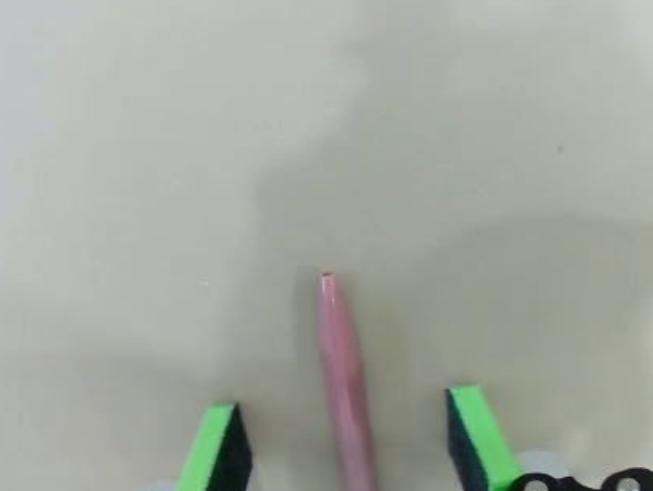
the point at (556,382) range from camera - 0.14 m
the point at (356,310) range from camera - 0.14 m
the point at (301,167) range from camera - 0.13 m
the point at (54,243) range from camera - 0.14 m
